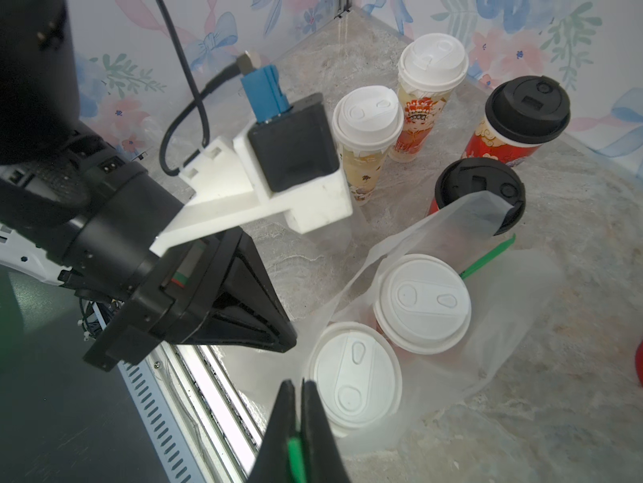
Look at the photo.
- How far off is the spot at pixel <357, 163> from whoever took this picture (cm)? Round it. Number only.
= 38
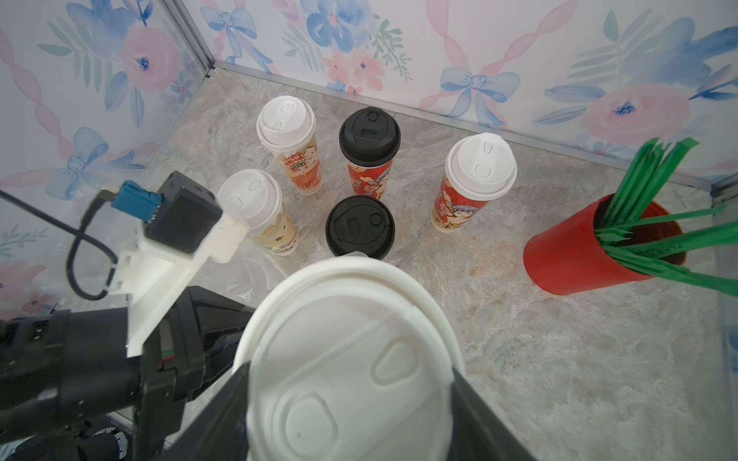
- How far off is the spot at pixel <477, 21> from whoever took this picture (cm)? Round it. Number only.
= 43
